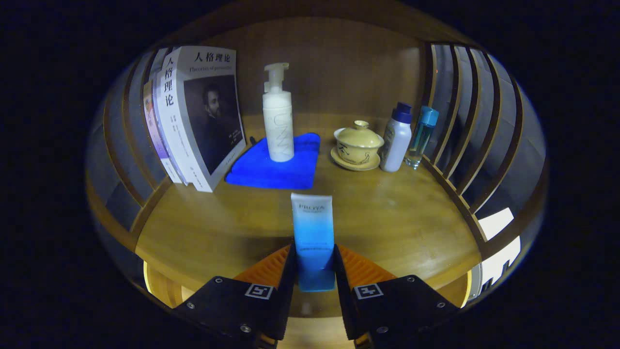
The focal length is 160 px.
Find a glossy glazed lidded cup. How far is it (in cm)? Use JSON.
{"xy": [358, 144], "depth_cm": 21.4}
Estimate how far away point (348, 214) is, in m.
0.190
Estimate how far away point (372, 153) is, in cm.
22.7
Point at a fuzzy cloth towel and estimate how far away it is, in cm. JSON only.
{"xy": [256, 169], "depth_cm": 22.6}
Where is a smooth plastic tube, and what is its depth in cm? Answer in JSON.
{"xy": [313, 232], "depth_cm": 12.5}
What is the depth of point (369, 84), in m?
0.240
